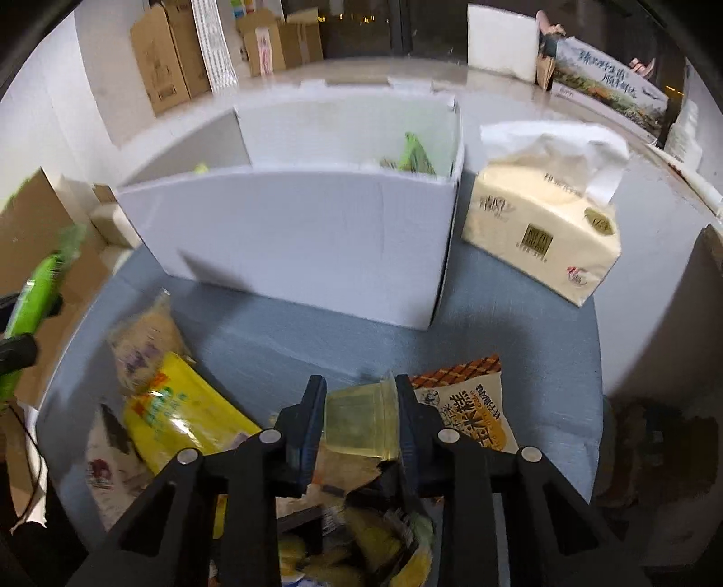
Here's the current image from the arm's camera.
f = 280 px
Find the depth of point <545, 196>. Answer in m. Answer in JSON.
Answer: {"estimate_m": 0.162}
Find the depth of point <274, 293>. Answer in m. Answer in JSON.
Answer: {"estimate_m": 0.219}
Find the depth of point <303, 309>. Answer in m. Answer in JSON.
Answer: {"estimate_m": 0.217}
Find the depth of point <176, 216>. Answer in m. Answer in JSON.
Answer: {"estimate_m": 0.168}
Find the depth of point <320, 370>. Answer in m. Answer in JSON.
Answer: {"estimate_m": 0.186}
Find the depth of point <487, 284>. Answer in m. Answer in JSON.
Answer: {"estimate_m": 0.215}
